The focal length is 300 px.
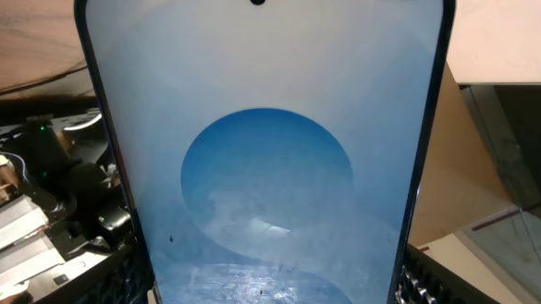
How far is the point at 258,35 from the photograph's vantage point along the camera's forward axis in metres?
0.064

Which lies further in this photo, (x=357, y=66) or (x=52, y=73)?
(x=52, y=73)

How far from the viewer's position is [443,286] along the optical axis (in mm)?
67

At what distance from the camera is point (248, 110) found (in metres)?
0.070

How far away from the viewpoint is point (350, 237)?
0.271ft

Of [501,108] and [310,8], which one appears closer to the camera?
[310,8]

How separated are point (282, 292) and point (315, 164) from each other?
4.4 centimetres

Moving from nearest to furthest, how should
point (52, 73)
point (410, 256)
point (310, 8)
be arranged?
1. point (310, 8)
2. point (410, 256)
3. point (52, 73)

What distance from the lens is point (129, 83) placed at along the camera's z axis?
0.069m

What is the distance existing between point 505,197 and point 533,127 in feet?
0.744

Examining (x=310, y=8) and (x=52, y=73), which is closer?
(x=310, y=8)

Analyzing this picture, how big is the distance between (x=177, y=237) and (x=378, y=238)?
0.056 metres

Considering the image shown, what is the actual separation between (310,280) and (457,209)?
38.41 inches

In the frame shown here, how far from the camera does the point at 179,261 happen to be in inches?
3.47

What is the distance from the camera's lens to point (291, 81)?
0.067 m

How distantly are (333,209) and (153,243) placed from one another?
5.2cm

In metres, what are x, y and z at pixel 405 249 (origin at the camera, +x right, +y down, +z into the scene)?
(0.038, 0.028, 0.085)

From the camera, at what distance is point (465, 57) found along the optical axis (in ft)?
2.463

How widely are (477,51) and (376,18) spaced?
812 mm

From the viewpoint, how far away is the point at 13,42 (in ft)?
0.880

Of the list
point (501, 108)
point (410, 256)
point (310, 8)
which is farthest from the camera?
point (501, 108)

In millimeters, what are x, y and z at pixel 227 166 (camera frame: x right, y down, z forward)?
(-11, 4, 76)

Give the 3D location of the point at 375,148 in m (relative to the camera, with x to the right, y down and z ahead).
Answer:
(0.025, -0.001, 0.072)
